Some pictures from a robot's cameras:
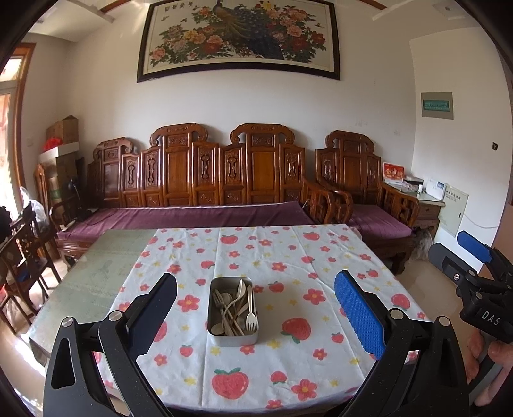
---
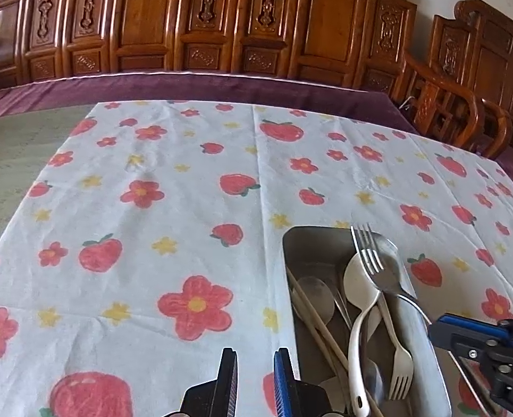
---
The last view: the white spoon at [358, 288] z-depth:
0.3m.
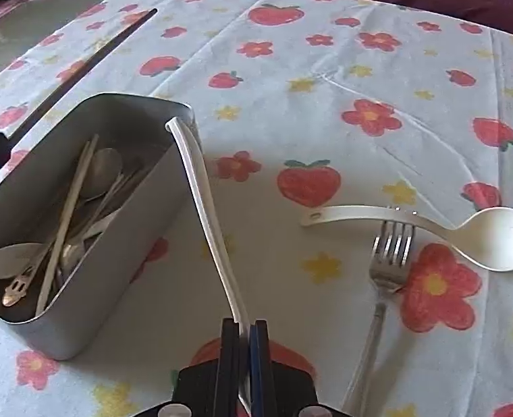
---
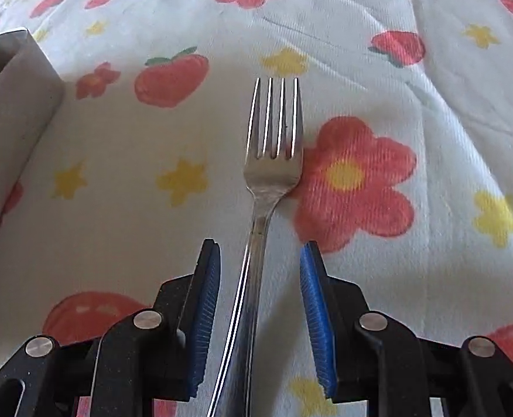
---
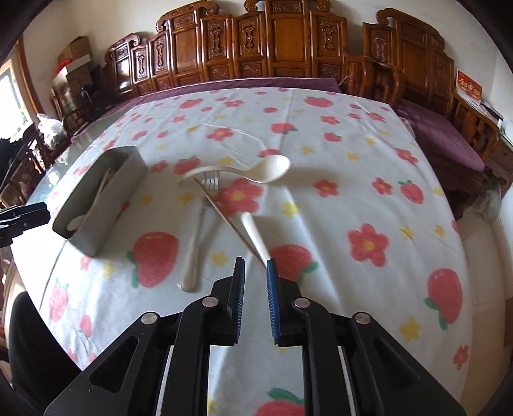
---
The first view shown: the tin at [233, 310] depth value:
0.5m.
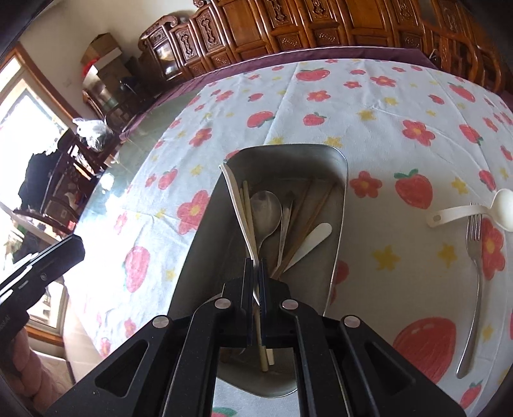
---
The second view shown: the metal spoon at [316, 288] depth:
0.3m.
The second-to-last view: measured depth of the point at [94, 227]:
0.2m.
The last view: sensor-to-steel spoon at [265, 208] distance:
0.2m.
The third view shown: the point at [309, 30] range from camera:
0.5m.
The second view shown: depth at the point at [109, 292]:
0.3m.
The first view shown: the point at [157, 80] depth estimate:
1.2m.
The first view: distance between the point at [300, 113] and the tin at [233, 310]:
1.6m.
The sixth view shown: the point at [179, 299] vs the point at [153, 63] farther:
The point at [153, 63].
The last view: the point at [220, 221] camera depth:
0.2m.
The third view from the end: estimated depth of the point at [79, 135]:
0.2m.
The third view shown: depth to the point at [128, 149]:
0.4m.
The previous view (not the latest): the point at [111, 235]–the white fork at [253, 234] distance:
0.2m.
